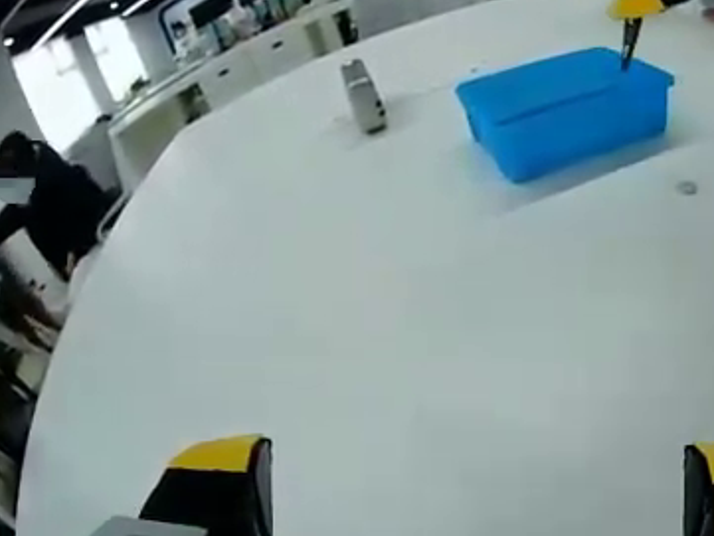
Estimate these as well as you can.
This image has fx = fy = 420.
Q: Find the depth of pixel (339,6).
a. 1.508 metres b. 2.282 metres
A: b
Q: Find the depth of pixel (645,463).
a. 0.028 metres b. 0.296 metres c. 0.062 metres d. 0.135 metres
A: d
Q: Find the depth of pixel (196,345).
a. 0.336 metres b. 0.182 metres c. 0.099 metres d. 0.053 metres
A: a
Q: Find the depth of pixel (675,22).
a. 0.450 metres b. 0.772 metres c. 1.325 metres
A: a
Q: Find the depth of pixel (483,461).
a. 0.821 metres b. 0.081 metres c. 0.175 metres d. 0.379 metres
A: c
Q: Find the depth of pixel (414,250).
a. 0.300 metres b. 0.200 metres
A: a
